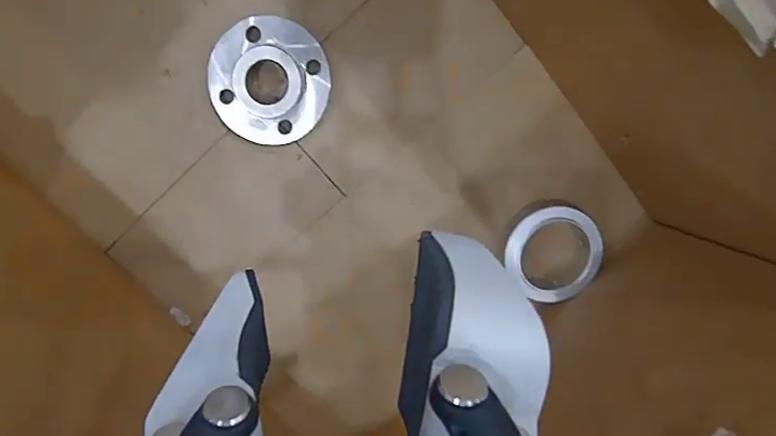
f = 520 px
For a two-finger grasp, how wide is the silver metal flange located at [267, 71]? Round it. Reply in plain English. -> I'd estimate 2 inches.
